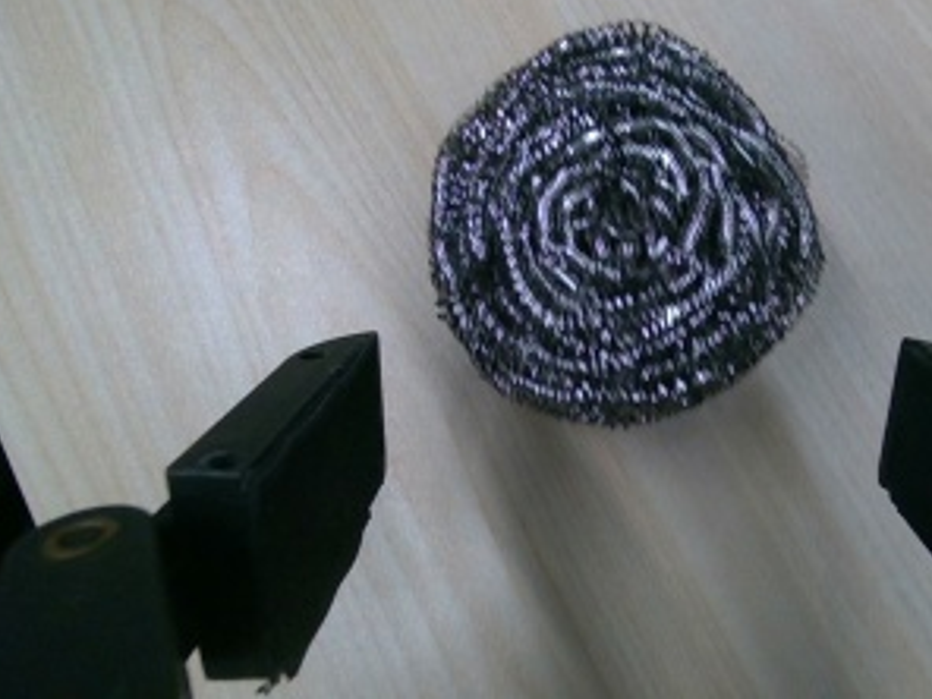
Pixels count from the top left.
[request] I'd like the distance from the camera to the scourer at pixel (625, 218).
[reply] Roughly 3.7 inches.
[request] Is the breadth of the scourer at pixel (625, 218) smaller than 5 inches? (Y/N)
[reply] Y
